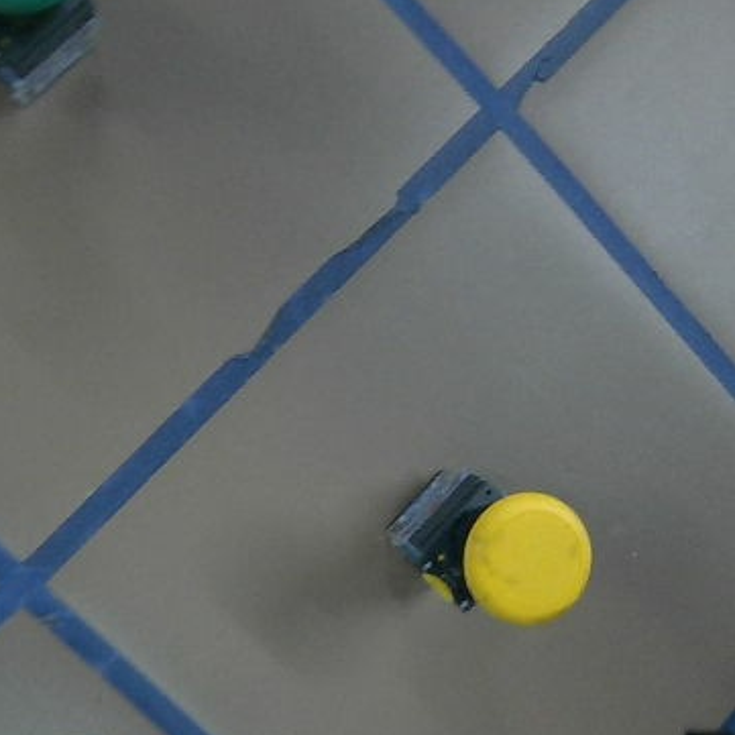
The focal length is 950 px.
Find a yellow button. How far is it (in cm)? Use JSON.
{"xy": [528, 554], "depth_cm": 26.9}
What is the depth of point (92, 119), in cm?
31.3
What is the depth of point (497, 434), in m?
0.349
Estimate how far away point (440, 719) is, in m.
0.346
